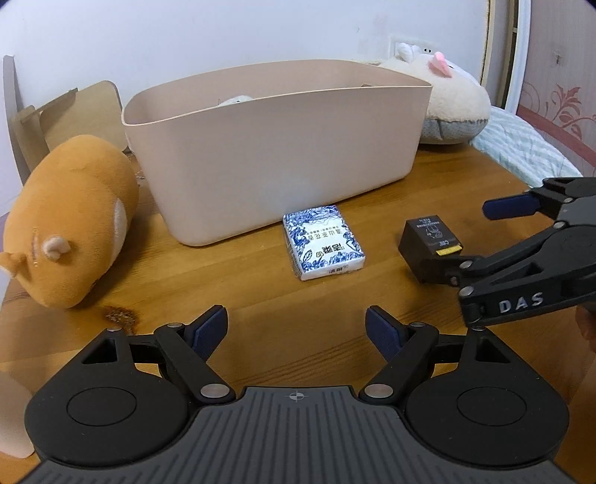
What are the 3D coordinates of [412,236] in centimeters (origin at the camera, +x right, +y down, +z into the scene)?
(8.5, -0.6, 19.6)

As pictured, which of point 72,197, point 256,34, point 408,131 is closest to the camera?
point 72,197

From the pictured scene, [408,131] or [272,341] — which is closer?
[272,341]

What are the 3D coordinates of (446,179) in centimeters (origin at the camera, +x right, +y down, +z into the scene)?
(18.8, -8.3, 31.2)

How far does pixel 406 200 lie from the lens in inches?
10.84

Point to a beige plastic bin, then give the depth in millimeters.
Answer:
[283, 156], 193 millimeters

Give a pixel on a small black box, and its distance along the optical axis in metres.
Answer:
(428, 244), 0.181 metres

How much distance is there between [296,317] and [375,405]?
125 mm

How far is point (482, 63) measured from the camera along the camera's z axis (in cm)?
58.4

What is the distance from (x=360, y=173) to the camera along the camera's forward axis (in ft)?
0.80

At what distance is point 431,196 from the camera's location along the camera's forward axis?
0.28m

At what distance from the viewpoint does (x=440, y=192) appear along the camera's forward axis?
0.29 meters

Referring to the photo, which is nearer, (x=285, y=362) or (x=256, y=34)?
(x=285, y=362)

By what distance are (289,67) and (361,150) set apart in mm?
205

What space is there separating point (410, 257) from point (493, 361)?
13.8 centimetres

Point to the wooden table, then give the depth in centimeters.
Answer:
(261, 298), 19.2 centimeters

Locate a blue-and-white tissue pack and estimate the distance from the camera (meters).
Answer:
(322, 247), 0.203 meters

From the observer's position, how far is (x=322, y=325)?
0.574 ft

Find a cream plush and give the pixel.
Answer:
(447, 100)

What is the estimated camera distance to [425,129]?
0.33 m

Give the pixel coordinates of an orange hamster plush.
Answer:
(71, 223)

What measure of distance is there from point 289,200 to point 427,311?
13.7cm

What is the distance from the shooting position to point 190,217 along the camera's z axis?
0.20m
